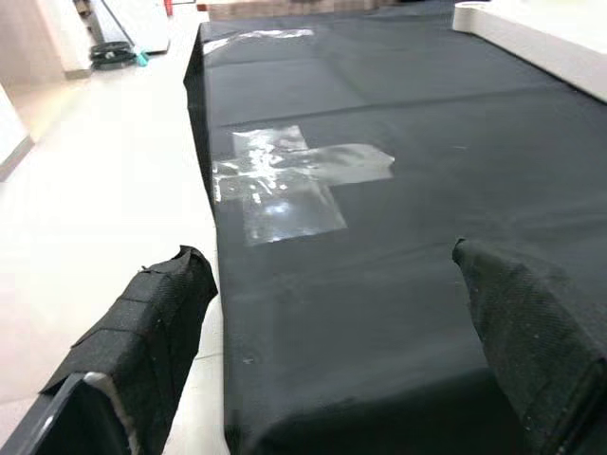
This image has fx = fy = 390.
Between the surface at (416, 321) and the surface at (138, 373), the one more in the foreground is the surface at (138, 373).
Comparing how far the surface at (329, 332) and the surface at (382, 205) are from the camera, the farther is the surface at (382, 205).
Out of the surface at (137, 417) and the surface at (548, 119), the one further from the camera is the surface at (548, 119).
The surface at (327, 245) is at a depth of 219 millimeters.
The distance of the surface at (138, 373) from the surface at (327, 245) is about 160 millimeters.
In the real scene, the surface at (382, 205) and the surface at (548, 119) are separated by 206 millimeters, point to point.
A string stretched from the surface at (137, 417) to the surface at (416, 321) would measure 135 millimeters.
